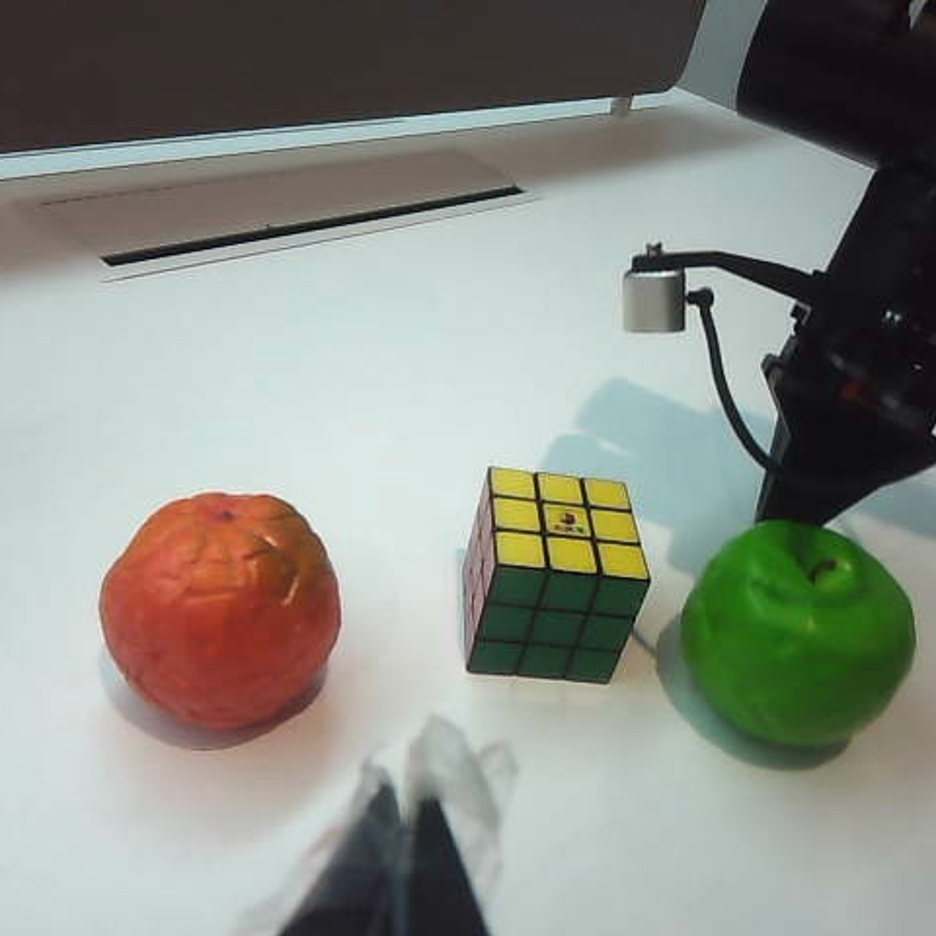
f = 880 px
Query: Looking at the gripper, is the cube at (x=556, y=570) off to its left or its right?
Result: right
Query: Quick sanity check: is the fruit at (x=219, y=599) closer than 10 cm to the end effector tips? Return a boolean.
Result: false
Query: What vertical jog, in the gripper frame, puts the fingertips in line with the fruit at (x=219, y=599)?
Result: down by 8.0 cm
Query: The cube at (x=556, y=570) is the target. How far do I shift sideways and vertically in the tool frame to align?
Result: right by 3.1 cm, down by 10.1 cm
